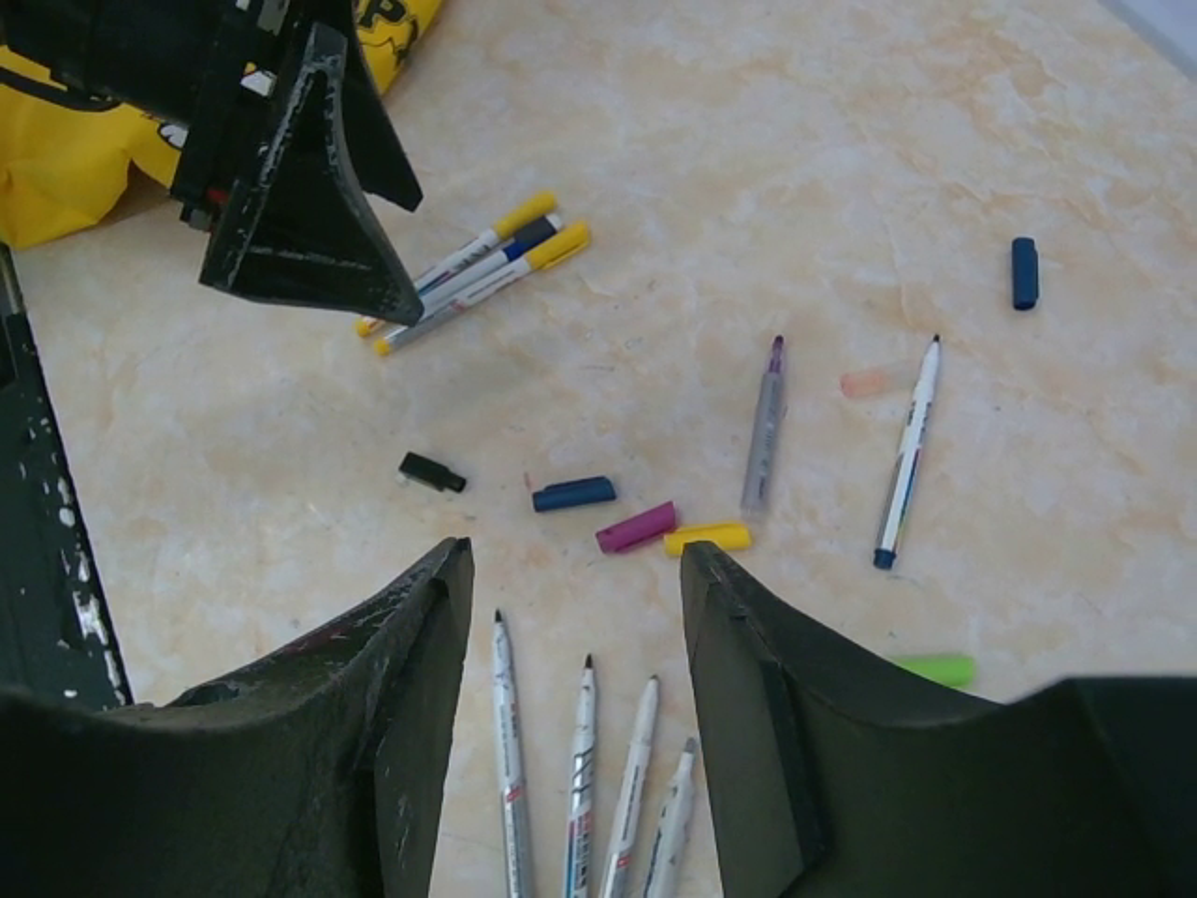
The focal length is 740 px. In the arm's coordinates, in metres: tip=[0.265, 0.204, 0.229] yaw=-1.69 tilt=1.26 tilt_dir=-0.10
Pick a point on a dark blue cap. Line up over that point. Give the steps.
Dark blue cap: at (588, 491)
Where the gripper would land: (605, 671)
Offset right in the picture ≈ -0.008 m
Offset up in the picture ≈ 0.086 m
Picture right, in the arm's axes = (cos(yaw), sin(yaw)) = (cos(-1.69), sin(-1.69)) = (-0.119, -0.993)
Picture up, in the arm's axes = (-sin(yaw), cos(yaw)) = (0.993, -0.119)
Move = offset right × picture right + offset up × picture up = -0.008 × (-0.119, -0.993) + 0.086 × (0.993, -0.119) = (0.086, -0.002) m
Target = tip + move = (0.265, 0.204) + (0.086, -0.002) = (0.351, 0.202) m
Length of the move = √(0.086² + (-0.002)²) = 0.086 m
Lined up already (within 0.02 m)? 0.086 ≥ 0.02, so no
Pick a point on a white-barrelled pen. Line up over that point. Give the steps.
White-barrelled pen: at (618, 869)
Where the gripper would land: (605, 671)
Offset right in the picture ≈ 0.005 m
Offset up in the picture ≈ -0.083 m
Picture right, in the arm's axes = (cos(yaw), sin(yaw)) = (cos(-1.69), sin(-1.69)) = (-0.119, -0.993)
Picture up, in the arm's axes = (-sin(yaw), cos(yaw)) = (0.993, -0.119)
Move = offset right × picture right + offset up × picture up = 0.005 × (-0.119, -0.993) + (-0.083) × (0.993, -0.119) = (-0.083, 0.005) m
Target = tip + move = (0.265, 0.204) + (-0.083, 0.005) = (0.182, 0.209) m
Length of the move = √((-0.083)² + 0.005²) = 0.083 m
Lined up already (within 0.02 m)? 0.083 ≥ 0.02, so no
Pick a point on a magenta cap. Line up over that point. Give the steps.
Magenta cap: at (649, 524)
Where the gripper would land: (605, 671)
Offset right in the picture ≈ 0.022 m
Offset up in the picture ≈ 0.068 m
Picture right, in the arm's axes = (cos(yaw), sin(yaw)) = (cos(-1.69), sin(-1.69)) = (-0.119, -0.993)
Picture up, in the arm's axes = (-sin(yaw), cos(yaw)) = (0.993, -0.119)
Move = offset right × picture right + offset up × picture up = 0.022 × (-0.119, -0.993) + 0.068 × (0.993, -0.119) = (0.065, -0.030) m
Target = tip + move = (0.265, 0.204) + (0.065, -0.030) = (0.330, 0.174) m
Length of the move = √(0.065² + (-0.030)²) = 0.072 m
Lined up already (within 0.02 m)? 0.072 ≥ 0.02, so no
